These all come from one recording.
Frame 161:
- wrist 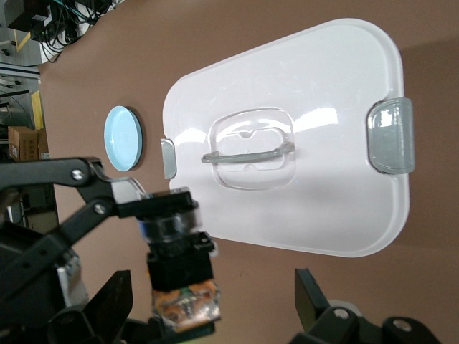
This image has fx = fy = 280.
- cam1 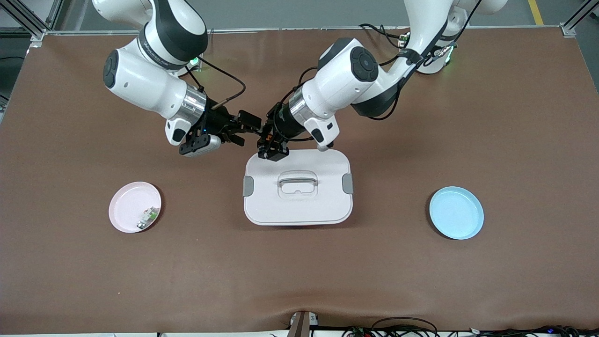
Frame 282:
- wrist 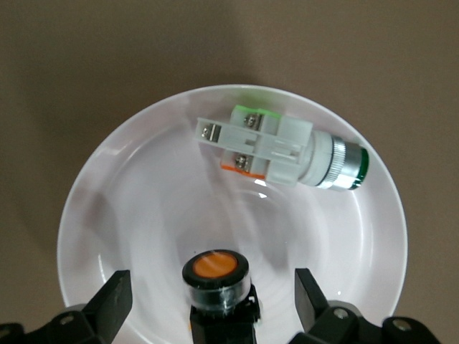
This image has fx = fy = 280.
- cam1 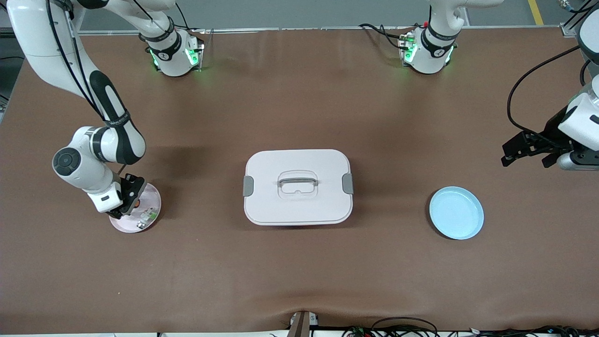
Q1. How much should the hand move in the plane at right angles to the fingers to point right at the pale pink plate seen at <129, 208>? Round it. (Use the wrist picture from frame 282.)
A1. Left: 2 inches; up: 2 inches.

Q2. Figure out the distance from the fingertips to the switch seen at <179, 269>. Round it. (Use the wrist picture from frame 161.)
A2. 1 inch.

